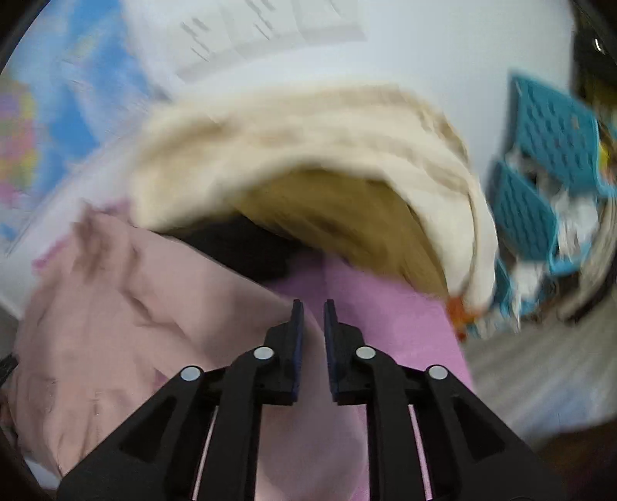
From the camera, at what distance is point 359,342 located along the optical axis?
8.6 centimetres

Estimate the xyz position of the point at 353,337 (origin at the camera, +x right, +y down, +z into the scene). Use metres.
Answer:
(0.017, 0.034, 0.088)

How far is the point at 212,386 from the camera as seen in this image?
6.4 centimetres

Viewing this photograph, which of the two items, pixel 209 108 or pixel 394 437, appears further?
pixel 209 108

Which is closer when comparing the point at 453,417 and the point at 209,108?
the point at 453,417

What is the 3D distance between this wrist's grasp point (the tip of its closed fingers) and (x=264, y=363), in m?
0.061

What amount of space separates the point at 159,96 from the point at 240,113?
0.568ft

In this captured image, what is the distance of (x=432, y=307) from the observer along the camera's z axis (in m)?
0.192

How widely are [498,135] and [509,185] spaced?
13.8 cm

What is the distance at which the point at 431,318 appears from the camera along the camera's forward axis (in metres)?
0.187

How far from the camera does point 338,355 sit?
77 mm

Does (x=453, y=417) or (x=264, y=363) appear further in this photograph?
(x=264, y=363)

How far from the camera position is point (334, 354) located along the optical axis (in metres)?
0.078

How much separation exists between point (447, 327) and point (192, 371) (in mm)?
200

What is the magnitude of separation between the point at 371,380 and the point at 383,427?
0.021 metres

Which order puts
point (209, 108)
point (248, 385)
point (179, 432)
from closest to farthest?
1. point (179, 432)
2. point (248, 385)
3. point (209, 108)

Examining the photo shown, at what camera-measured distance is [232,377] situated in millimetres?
63

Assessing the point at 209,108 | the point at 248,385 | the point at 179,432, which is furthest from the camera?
the point at 209,108

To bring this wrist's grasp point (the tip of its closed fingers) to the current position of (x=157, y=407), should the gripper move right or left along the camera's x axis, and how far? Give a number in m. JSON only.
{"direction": "left", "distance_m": 0.046}

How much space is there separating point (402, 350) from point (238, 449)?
0.553ft

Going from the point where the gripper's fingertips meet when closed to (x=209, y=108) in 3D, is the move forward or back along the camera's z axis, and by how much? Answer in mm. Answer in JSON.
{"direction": "forward", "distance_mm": 87}

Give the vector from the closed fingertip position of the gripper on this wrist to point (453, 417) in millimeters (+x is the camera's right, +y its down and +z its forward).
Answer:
(37, 9, -86)

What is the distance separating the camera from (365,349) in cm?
7.5

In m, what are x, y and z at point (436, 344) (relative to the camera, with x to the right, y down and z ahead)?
(0.108, 0.080, 0.173)

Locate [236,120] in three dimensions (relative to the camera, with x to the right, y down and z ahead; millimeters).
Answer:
(-79, -139, 219)

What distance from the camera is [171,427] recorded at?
0.133 feet

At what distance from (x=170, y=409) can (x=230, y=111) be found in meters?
0.264
